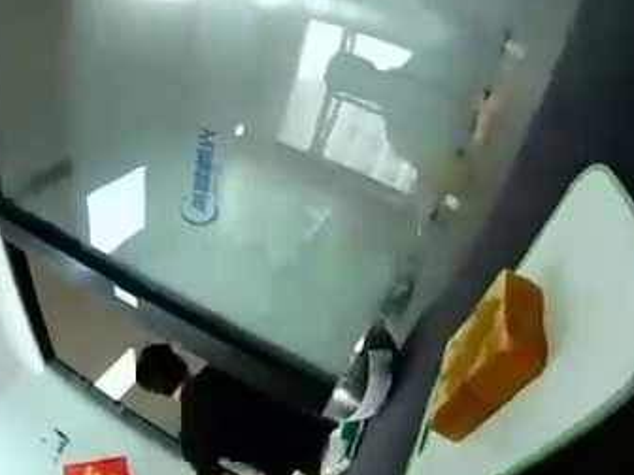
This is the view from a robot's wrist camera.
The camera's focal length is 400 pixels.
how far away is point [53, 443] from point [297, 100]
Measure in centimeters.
Approximately 184.2 cm
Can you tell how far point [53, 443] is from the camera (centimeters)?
Approximately 140.2 cm
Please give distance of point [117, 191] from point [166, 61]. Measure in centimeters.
Approximately 39.7 cm
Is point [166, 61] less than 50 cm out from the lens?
No
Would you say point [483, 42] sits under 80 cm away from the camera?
Yes
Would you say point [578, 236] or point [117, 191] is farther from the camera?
Point [117, 191]
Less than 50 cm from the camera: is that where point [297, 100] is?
No
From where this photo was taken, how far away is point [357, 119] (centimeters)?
Approximately 68.1 cm
